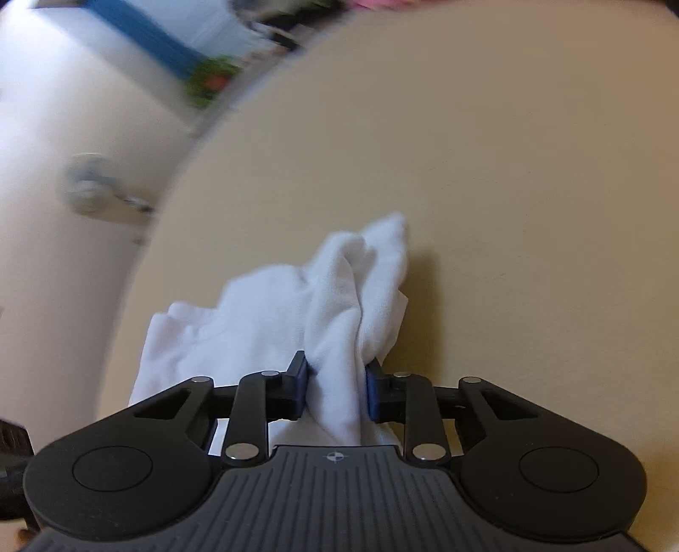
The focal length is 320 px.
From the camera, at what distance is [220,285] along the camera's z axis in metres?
0.473

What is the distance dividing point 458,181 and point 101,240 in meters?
2.405

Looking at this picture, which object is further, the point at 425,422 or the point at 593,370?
the point at 593,370

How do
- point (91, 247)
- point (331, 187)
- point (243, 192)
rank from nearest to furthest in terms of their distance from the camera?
point (331, 187)
point (243, 192)
point (91, 247)

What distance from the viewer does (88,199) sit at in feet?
5.316

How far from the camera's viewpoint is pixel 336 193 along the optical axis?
39.2cm

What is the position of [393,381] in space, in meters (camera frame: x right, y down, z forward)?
(0.017, 0.032, 0.101)

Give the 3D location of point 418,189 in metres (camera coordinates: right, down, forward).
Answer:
(0.077, -0.094, 0.304)

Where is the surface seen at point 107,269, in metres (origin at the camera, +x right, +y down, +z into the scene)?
(-1.630, -0.098, 1.785)

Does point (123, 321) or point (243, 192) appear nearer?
point (243, 192)

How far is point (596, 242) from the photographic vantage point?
168 mm

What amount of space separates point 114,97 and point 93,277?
125.2cm

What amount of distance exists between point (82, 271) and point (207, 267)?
1817 mm

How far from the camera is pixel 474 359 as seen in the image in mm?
192

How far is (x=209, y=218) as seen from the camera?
2.247ft

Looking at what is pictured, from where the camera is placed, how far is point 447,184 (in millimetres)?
281

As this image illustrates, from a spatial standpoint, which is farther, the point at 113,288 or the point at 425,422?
the point at 113,288

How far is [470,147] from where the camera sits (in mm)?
286

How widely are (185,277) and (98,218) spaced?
1972 mm

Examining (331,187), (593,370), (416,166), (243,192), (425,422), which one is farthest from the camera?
(243,192)

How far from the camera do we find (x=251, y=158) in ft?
2.341

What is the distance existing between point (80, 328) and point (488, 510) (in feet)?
7.058

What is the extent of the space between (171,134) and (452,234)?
2265 mm
